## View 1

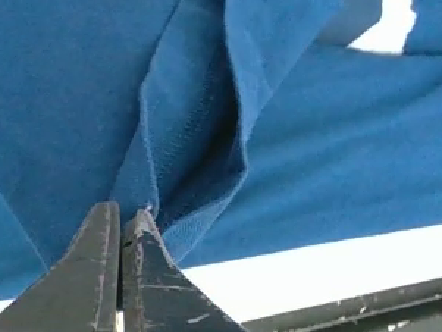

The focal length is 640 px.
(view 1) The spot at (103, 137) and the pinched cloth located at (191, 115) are 3 cm apart.
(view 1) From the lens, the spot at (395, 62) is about 38 cm away.
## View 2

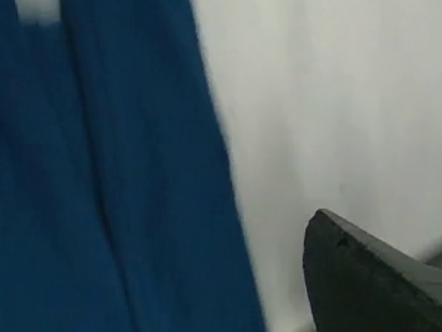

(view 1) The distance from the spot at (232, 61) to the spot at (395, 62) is 18 cm.
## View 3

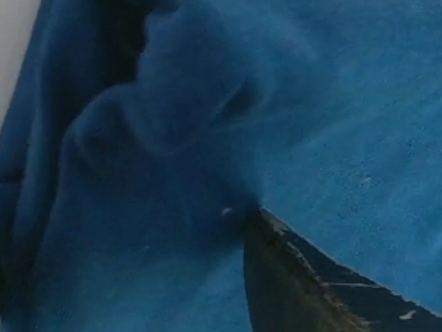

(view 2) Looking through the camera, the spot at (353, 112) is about 46 cm away.
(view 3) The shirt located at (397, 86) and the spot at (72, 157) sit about 7 cm from each other.
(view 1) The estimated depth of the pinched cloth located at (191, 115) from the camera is 23 cm.
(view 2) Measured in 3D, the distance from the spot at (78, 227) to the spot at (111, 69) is 9 cm.
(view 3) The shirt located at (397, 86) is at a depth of 14 cm.
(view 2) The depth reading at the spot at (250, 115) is 40 cm.
